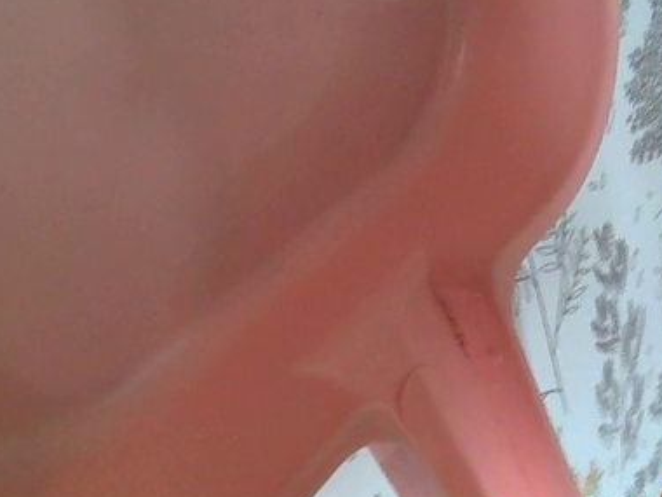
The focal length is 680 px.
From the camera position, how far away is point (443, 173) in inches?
4.67

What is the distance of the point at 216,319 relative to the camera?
10.6 centimetres

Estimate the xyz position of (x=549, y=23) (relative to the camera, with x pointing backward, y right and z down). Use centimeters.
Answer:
(-11.2, 3.6, -3.7)

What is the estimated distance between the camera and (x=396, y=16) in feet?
0.397

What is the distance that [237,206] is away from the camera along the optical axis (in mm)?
105

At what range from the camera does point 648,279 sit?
22.9 centimetres

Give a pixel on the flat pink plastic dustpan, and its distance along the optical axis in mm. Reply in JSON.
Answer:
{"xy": [145, 164], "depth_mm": 95}

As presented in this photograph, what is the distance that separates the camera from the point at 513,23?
0.116 meters

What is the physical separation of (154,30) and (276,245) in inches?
1.47

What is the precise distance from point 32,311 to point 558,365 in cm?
15.1

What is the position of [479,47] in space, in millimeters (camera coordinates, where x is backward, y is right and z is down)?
(-121, 27, -36)

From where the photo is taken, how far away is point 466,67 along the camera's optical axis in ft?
0.406

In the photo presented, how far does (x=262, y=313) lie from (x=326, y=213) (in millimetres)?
21

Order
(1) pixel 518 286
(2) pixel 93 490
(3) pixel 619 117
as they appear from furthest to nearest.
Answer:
(3) pixel 619 117
(1) pixel 518 286
(2) pixel 93 490

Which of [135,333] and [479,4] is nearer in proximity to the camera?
[135,333]

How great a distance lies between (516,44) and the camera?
116 mm

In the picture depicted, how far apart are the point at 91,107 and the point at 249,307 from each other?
3.8 cm

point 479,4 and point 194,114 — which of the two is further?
point 479,4
